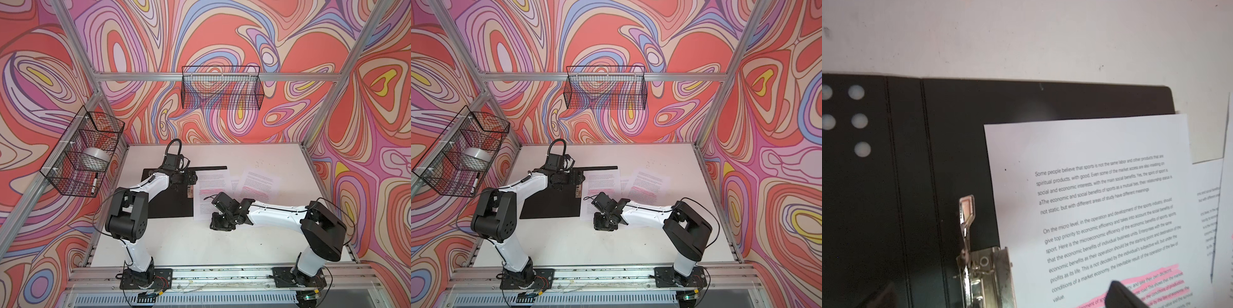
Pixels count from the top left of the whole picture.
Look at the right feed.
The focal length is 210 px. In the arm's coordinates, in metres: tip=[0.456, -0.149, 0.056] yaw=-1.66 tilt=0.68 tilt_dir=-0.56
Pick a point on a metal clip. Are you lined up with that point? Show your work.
Metal clip: at (984, 286)
Spot straight below the gripper: (973, 274)
Gap right in the picture ≈ 0.008 m
Gap up in the picture ≈ -0.007 m
Picture right, in the arm's axes = (cos(yaw), sin(yaw)) = (cos(-1.66), sin(-1.66)) = (-0.089, -0.996)
Picture up, in the arm's axes = (-sin(yaw), cos(yaw)) = (0.996, -0.089)
Move = gap right × picture right + gap up × picture up = 0.008 × (-0.089, -0.996) + (-0.007) × (0.996, -0.089) = (-0.008, -0.007) m
New position = tip + move = (0.456, -0.149) + (-0.008, -0.007) = (0.448, -0.156) m
Distance to move = √((-0.008)² + (-0.007)²) = 0.011 m
Lined up (within 0.02 m)? 0.011 < 0.02, so yes
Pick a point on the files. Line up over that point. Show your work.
Files: at (1095, 148)
Spot straight below the gripper: (973, 274)
Gap right in the picture ≈ 0.103 m
Gap up in the picture ≈ 0.084 m
Picture right, in the arm's axes = (cos(yaw), sin(yaw)) = (cos(-1.66), sin(-1.66)) = (-0.089, -0.996)
Picture up, in the arm's axes = (-sin(yaw), cos(yaw)) = (0.996, -0.089)
Move = gap right × picture right + gap up × picture up = 0.103 × (-0.089, -0.996) + 0.084 × (0.996, -0.089) = (0.074, -0.110) m
New position = tip + move = (0.456, -0.149) + (0.074, -0.110) = (0.530, -0.259) m
Distance to move = √(0.074² + (-0.110)²) = 0.133 m
Lined up already (within 0.02 m)? 0.133 ≥ 0.02, so no
